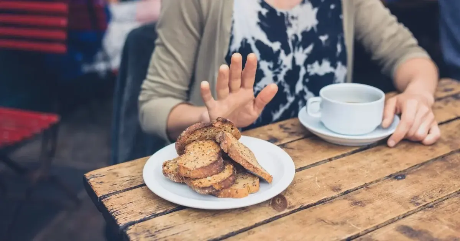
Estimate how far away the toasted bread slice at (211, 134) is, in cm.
84.4
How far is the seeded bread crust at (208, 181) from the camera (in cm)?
73.0
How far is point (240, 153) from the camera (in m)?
0.759
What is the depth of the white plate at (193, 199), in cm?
76.9
